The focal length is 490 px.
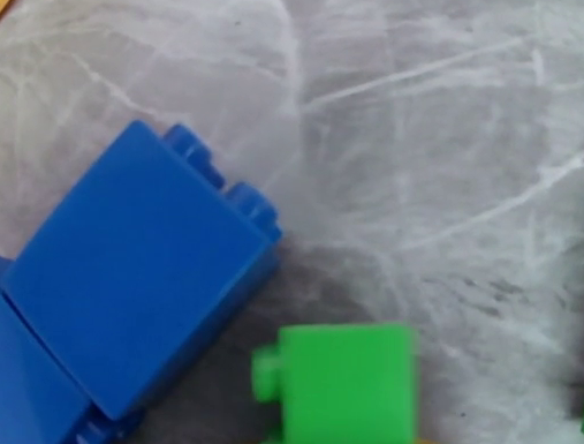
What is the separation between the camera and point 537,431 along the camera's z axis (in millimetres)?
93

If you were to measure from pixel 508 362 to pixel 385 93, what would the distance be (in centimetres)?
6.8

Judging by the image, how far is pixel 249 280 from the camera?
0.265 feet

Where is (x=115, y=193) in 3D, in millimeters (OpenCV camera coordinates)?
(-29, -5, 74)

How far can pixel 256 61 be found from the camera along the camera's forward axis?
11.2 cm

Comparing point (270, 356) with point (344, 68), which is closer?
point (270, 356)

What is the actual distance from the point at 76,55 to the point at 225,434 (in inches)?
3.98

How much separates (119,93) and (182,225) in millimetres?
57

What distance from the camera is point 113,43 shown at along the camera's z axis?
115mm

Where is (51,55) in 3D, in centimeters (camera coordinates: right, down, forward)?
(-6.8, -4.5, 11.5)

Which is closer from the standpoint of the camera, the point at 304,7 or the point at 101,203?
the point at 101,203

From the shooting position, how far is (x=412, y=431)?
0.066 metres

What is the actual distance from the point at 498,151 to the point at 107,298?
9.0cm

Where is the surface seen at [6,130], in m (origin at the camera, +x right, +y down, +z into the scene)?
(-0.078, -0.024, 0.111)

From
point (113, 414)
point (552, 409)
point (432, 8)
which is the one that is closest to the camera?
point (113, 414)

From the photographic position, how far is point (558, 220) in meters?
0.103

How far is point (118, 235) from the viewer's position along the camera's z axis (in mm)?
73

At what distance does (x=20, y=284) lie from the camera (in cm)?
7.2

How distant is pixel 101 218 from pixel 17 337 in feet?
0.085

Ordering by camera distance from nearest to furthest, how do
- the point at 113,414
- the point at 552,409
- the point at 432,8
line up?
the point at 113,414
the point at 552,409
the point at 432,8

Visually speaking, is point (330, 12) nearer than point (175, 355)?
No

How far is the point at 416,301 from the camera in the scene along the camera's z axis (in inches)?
3.95

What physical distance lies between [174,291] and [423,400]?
59mm
